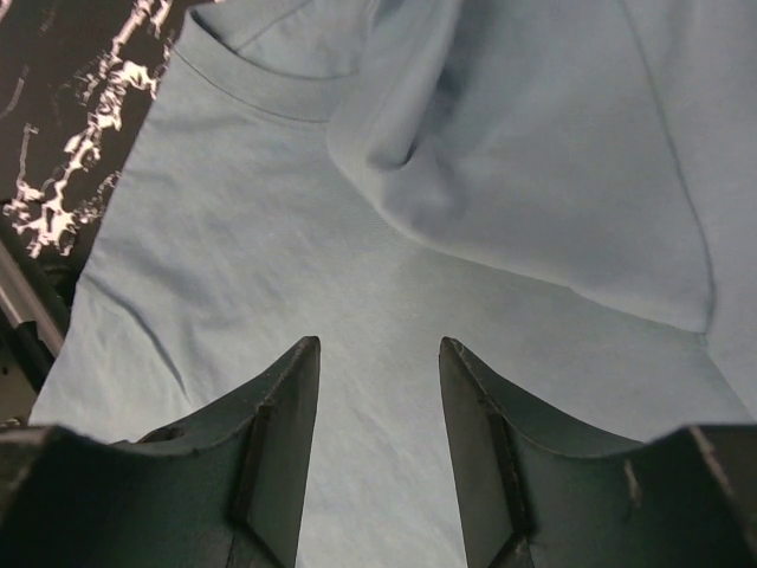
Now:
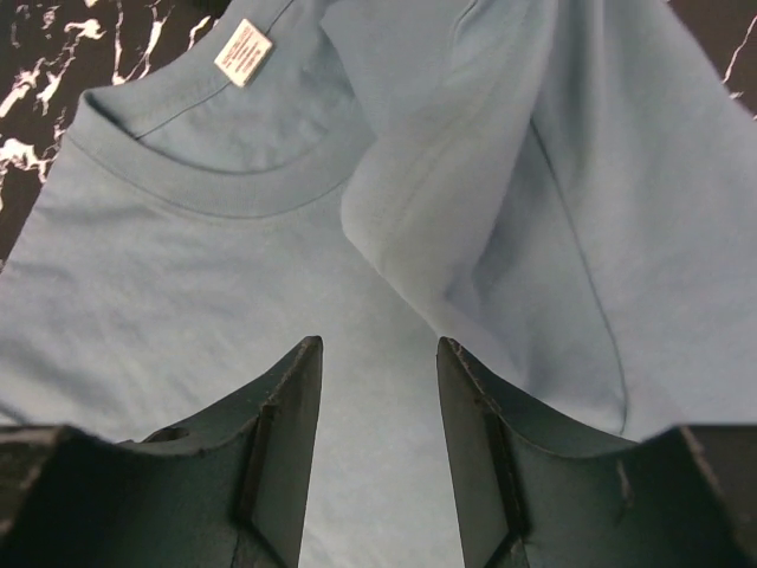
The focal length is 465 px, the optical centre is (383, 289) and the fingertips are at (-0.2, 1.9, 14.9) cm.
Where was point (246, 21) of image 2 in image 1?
out of view
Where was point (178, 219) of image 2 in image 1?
[267, 125]
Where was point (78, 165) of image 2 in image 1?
[183, 77]
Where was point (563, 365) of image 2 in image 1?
[642, 258]
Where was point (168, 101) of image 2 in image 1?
[262, 13]
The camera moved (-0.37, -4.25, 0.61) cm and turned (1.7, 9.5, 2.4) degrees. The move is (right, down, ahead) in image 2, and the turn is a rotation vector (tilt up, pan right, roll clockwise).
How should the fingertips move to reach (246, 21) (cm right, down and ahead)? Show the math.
Same point in image 1: out of view, so can't triangulate
Depth ≈ 21.5 cm
Right of the camera = (x - centre x) · depth / focal length = (246 - 383) · 21.5 / 465 = -6.3 cm
Down from the camera = (y - centre y) · depth / focal length = (21 - 289) · 21.5 / 465 = -12.4 cm
From the fingertips = (right, down, depth) - fingertips = (-6.3, -12.4, 21.5) - (-0.2, 1.9, 14.9) = (-6.1, -14.3, 6.6) cm
Between the fingers? no
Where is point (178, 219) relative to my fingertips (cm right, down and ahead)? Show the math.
Same point in image 1: (267, 125)
Lens distortion: small
With the camera's turn undone = (267, 125) rotated by (-1.7, -9.5, -2.4) degrees = (175, 138)
Shift in y = 138 - 219 = -81 px
Pixels from centre = 138 - 289 = -151 px
Depth = (focal length · move down - pixels from centre · move ahead) / shift = (465 · (-4.25) - (-151) · 0.61) / (-81) = (-1976.25 - (-92.11)) / (-81) = -1884.14 / (-81) = 23.3 cm
Right of the camera = (x - centre x) · depth / focal length = (178 - 383) · 23.3 / 465 = -10.3 cm
Down from the camera = (y - centre y) · depth / focal length = (219 - 289) · 23.3 / 465 = -3.5 cm
From the fingertips = (right, down, depth) - fingertips = (-10.3, -3.5, 23.3) - (-0.2, 1.9, 14.9) = (-10.1, -5.4, 8.4) cm
Between the fingers? no
